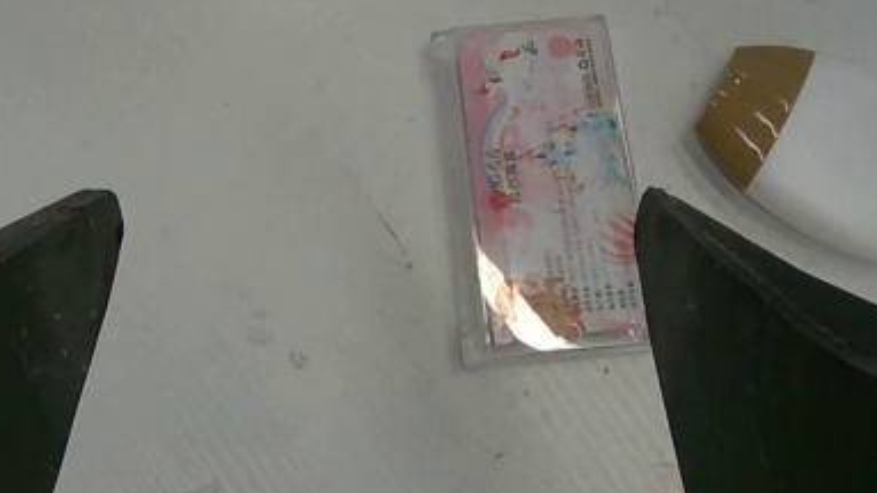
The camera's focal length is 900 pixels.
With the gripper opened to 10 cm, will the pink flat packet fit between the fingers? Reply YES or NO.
YES
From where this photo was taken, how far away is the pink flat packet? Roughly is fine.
That's 30 cm.
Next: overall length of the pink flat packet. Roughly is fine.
I'd say 11 cm.
